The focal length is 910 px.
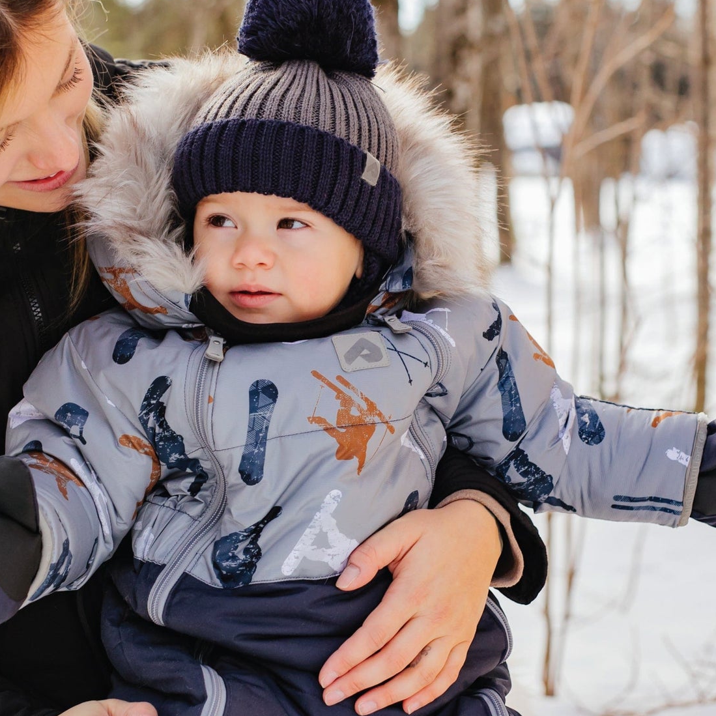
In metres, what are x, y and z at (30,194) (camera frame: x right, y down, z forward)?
(-0.50, -0.25, 1.38)

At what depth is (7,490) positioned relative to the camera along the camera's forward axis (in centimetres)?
106

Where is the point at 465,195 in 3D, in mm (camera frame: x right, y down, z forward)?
(178, -270, 1537)

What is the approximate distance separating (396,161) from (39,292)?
0.62m

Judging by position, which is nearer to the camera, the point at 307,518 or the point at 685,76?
the point at 307,518

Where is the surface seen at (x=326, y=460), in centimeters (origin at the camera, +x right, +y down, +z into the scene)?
(-5, 15, 129)

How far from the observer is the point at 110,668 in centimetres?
140

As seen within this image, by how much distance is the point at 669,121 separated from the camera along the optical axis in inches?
111

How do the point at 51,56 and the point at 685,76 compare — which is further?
the point at 685,76

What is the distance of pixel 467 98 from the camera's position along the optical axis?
3437mm

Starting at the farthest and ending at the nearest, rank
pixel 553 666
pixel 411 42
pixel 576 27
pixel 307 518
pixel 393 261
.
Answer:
1. pixel 411 42
2. pixel 576 27
3. pixel 553 666
4. pixel 393 261
5. pixel 307 518

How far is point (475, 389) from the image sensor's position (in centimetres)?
147

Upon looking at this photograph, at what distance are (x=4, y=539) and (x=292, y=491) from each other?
0.40 meters

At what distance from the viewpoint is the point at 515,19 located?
83.5 inches

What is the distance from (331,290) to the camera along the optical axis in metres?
1.44

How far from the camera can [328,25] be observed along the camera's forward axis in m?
1.47

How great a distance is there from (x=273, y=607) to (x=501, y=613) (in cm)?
40

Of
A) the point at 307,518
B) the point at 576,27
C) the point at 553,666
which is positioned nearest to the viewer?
the point at 307,518

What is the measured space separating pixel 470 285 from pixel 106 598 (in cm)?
76

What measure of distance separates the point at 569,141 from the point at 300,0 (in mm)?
1004

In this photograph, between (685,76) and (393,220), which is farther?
(685,76)

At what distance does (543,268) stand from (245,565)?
1490 millimetres

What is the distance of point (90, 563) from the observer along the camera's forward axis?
126 centimetres
